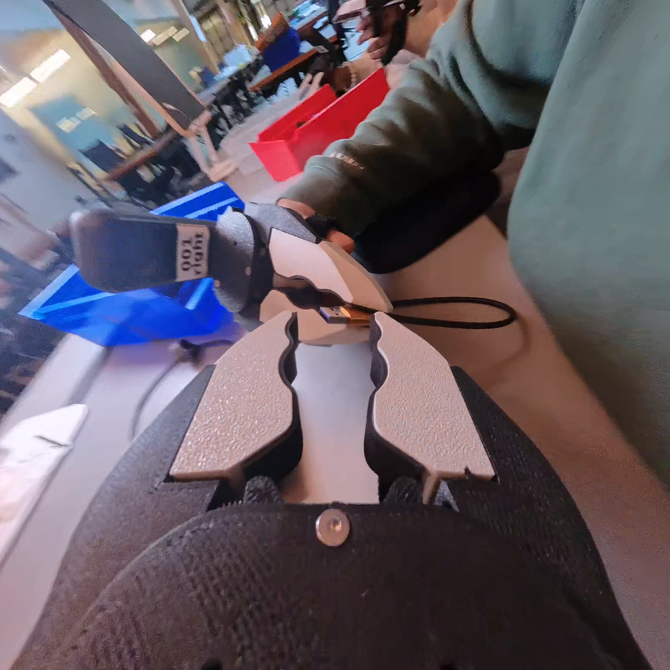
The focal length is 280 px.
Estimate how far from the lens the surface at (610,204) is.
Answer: Roughly 6.1 inches from the viewpoint.
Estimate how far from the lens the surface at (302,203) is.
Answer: Roughly 10.1 inches from the viewpoint.
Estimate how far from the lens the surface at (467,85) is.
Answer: Roughly 10.3 inches from the viewpoint.
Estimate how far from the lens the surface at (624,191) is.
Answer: Roughly 5.8 inches from the viewpoint.
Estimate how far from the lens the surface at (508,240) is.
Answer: Roughly 9.5 inches from the viewpoint.
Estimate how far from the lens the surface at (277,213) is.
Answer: Roughly 7.0 inches from the viewpoint.
